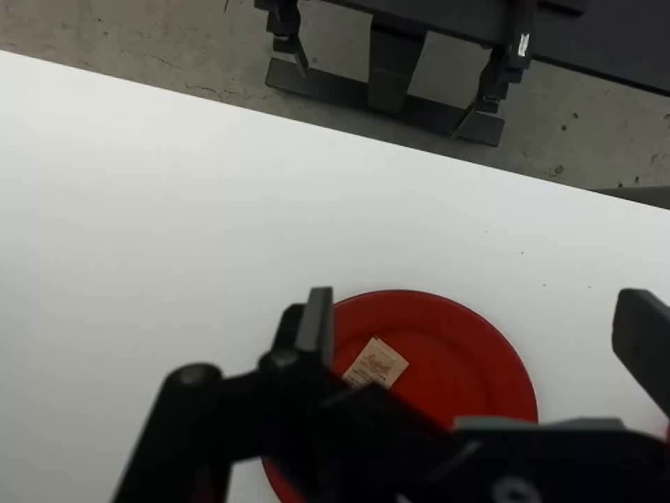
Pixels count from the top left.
How far do you reckon the white countertop located at 137,210 is from pixel 100,474? No need to be exact. Reply in plain English.
=> The estimated distance from pixel 100,474 to the white countertop located at 137,210 is 264 mm.
Looking at this photo, what's the depth of the flat red plate located at 465,356? No need to be exact. Reply in plain English.
=> Measured from the camera, the flat red plate located at 465,356 is 472 mm away.
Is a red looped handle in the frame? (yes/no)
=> no
